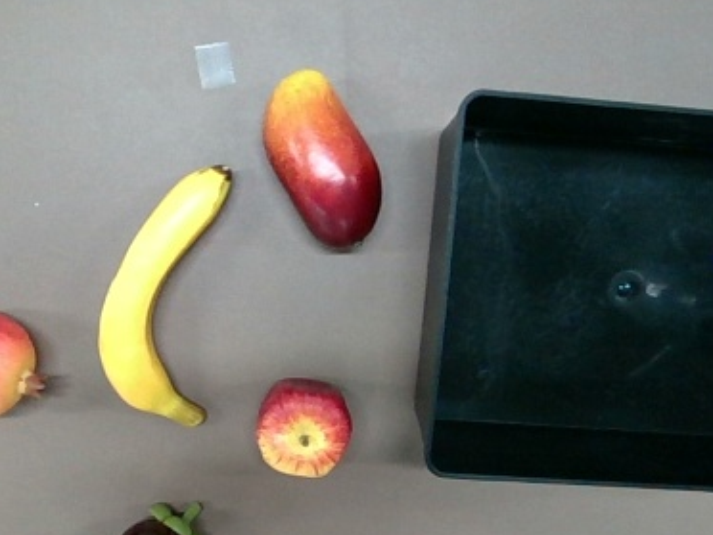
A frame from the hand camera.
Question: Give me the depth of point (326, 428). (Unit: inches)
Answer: 19.6 in

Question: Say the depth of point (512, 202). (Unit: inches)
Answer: 22.0 in

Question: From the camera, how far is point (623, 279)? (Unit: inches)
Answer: 22.5 in

